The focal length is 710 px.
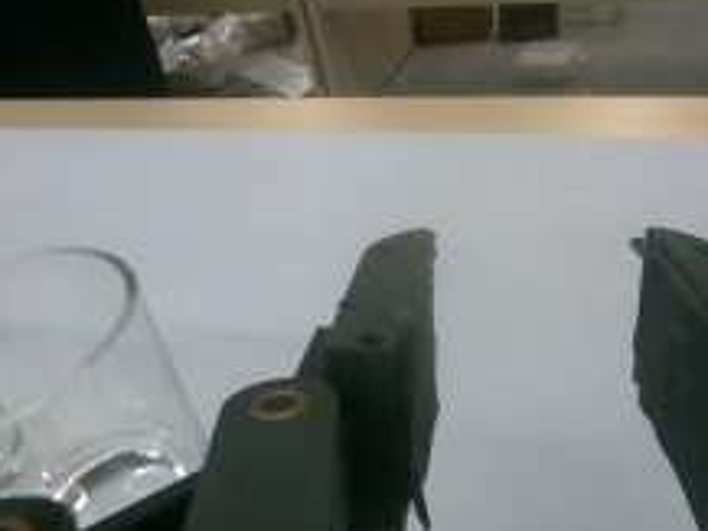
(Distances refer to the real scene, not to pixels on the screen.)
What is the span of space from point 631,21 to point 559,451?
2.353m

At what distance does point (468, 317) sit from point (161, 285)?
5.89 inches

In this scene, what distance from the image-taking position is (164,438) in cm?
21.1

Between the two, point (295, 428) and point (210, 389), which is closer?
point (295, 428)

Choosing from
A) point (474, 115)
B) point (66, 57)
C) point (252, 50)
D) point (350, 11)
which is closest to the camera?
point (474, 115)

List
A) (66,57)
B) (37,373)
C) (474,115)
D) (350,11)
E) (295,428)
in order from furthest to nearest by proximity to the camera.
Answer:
(350,11) > (66,57) > (474,115) > (37,373) > (295,428)

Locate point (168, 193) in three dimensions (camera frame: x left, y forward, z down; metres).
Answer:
(0.102, 0.420, -0.041)

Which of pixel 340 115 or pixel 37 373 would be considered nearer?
pixel 37 373

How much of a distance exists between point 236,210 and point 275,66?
1.923m

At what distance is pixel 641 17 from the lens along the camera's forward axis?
2.233 metres

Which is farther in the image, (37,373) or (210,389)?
(210,389)

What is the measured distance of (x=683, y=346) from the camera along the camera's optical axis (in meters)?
0.078

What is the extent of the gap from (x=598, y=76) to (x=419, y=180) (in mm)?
1774

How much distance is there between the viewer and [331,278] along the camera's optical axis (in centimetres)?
32.4

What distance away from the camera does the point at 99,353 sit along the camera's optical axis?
18.0 cm

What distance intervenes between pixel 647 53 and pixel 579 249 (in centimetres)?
196.9

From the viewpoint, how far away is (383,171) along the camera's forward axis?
1.270ft

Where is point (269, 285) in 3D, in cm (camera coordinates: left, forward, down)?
(3.6, 33.0, 0.9)

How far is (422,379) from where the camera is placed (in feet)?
0.276

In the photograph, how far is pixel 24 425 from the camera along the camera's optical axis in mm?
173

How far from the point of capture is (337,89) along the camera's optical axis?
75.87 inches

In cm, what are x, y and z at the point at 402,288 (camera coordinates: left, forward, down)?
(-0.6, 8.7, 0.3)

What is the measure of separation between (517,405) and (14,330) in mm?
159
